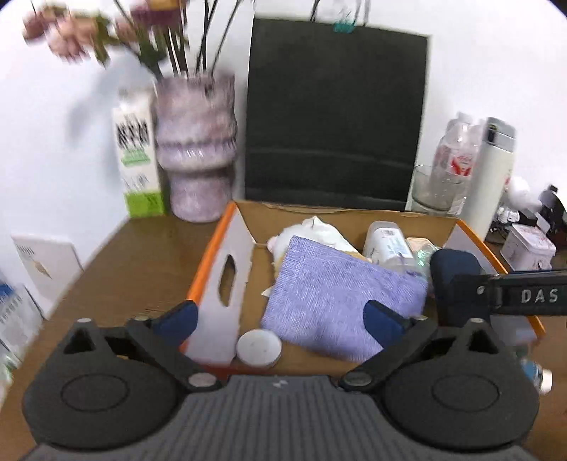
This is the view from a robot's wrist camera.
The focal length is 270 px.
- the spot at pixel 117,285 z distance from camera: 29 centimeters
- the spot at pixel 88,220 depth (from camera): 56 centimeters
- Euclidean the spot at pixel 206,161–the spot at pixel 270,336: 26 centimeters
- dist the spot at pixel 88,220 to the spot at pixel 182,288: 49 centimeters
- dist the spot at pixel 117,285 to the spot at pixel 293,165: 29 centimeters
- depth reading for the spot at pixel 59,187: 51 centimeters
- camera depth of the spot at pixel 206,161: 36 centimeters
